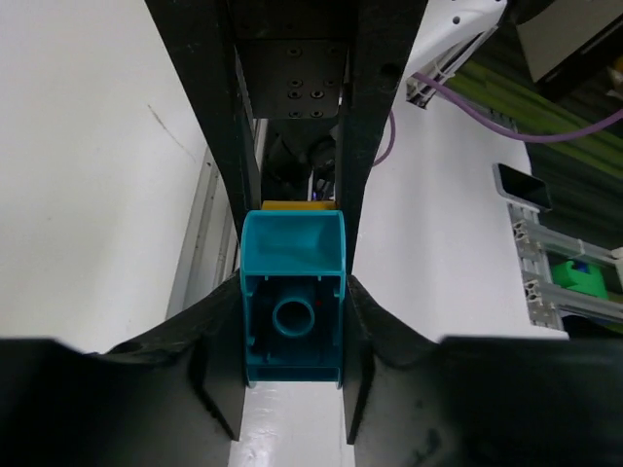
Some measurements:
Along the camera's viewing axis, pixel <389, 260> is 22.3 in out.
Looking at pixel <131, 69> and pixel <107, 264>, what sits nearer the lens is pixel <107, 264>.
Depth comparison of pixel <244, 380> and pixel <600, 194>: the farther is pixel <600, 194>.
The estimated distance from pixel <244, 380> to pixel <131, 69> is 20.4 in.
